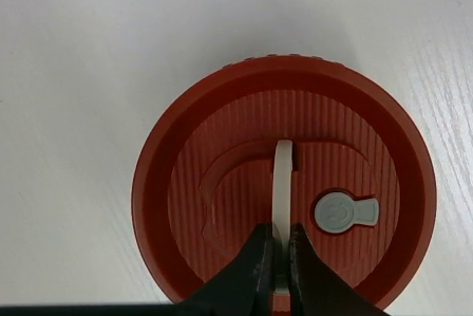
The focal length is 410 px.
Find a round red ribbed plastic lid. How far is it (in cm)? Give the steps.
Pixel: (202, 182)
Opposite edges: (136, 175), (434, 184)
Apparent span = √((434 − 136)² + (184 − 175)²) = 298 px
Physical span ≈ 10.6 cm
Depth = focal length × physical span / apparent span = 410 × 10.6 / 298 = 14.6 cm
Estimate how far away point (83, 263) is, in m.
0.23
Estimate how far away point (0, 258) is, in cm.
23.3
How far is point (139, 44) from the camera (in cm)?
20.7
